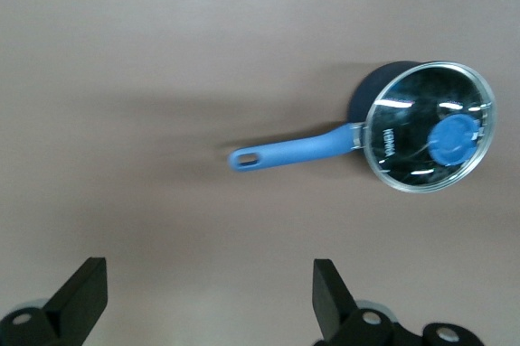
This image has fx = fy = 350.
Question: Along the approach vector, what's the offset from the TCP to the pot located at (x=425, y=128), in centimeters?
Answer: 27.2 centimeters

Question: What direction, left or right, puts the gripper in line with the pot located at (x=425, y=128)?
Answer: right

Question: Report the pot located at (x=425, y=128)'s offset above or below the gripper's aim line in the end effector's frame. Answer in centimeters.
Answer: up 4.4 centimeters

